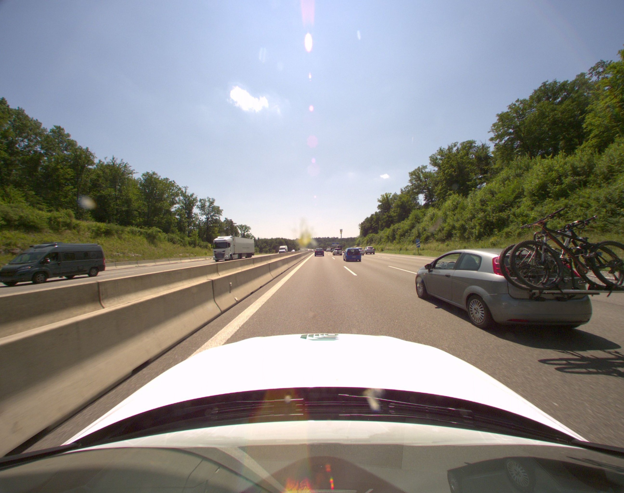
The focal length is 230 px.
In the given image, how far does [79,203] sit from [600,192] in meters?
76.9

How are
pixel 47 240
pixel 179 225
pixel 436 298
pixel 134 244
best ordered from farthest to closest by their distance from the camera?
pixel 179 225, pixel 134 244, pixel 47 240, pixel 436 298

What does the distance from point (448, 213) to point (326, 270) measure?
3951cm

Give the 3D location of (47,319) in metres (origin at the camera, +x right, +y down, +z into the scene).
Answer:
(-4.81, 1.31, 4.17)

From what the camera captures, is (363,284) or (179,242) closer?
(363,284)

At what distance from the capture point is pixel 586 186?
21884 mm

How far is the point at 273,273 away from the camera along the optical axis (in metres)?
12.0

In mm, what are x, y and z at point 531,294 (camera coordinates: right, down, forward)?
(2987, 673, 3235)

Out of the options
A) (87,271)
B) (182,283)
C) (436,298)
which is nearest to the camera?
(436,298)

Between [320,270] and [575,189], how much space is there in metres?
27.5

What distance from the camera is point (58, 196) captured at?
46.6m

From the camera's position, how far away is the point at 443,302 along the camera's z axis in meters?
5.53

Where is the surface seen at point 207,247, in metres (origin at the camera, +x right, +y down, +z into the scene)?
(-31.25, 0.79, 67.05)

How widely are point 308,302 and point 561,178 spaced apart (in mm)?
33022

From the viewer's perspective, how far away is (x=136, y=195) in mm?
65188

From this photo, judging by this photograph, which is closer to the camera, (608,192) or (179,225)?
(608,192)

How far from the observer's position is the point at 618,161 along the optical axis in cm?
2048

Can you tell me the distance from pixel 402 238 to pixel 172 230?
220 ft

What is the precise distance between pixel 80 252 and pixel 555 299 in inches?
996

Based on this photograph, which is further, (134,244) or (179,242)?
(179,242)

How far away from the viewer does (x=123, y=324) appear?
2.93 meters

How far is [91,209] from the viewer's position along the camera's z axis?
170ft

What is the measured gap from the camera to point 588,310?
2.82 m
